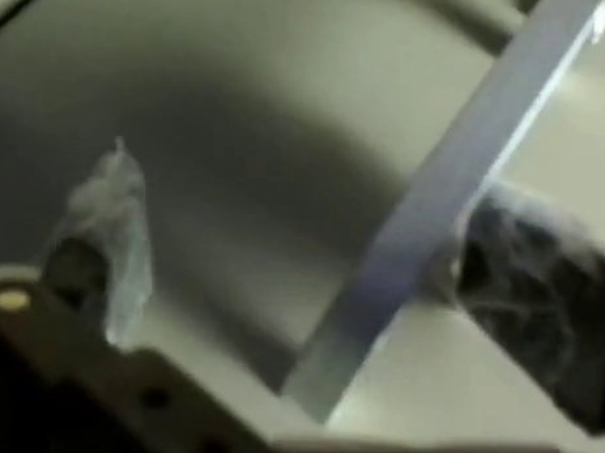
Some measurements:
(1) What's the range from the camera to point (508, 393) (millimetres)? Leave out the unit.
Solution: 172
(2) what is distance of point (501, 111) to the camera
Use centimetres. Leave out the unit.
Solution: 16.3
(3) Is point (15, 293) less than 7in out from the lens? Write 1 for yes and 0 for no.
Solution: 1
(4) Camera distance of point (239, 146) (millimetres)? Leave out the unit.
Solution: 187
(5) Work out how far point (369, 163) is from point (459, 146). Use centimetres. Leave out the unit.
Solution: 3.4
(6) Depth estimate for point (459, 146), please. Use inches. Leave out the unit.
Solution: 6.2
